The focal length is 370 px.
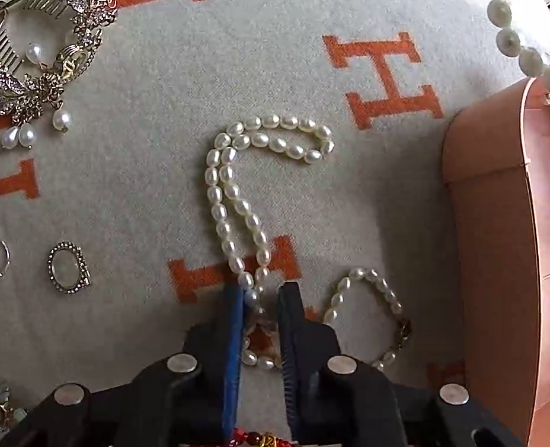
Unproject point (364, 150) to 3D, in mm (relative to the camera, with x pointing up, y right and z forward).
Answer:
(24, 30, 116)

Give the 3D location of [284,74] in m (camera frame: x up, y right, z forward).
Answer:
(0.049, 0.004, 0.113)

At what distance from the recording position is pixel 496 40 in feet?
0.407

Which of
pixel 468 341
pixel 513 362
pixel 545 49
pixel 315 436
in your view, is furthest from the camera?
pixel 545 49

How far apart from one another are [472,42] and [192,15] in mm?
118

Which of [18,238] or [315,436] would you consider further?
[18,238]

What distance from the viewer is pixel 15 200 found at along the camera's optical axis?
96mm

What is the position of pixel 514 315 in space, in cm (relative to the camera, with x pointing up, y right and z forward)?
(-2.9, 7.3, 9.1)

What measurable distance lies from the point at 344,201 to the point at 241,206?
0.107 ft

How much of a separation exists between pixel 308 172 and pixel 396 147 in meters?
0.033

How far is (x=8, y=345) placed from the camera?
9.3cm

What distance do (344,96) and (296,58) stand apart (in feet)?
0.068

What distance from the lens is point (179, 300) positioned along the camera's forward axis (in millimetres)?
104

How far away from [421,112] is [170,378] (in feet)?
0.382

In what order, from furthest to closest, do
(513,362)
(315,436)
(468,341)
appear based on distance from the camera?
(468,341) → (513,362) → (315,436)

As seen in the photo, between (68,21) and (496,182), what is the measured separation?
0.503 feet

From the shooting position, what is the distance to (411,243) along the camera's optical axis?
0.118 metres

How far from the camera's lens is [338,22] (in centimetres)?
11.8

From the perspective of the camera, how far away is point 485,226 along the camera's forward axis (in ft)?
0.332

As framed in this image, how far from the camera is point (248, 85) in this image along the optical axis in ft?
0.363

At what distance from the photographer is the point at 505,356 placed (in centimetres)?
9.5

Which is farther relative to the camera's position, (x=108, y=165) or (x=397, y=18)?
(x=397, y=18)

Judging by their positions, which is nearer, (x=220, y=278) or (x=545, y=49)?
(x=220, y=278)
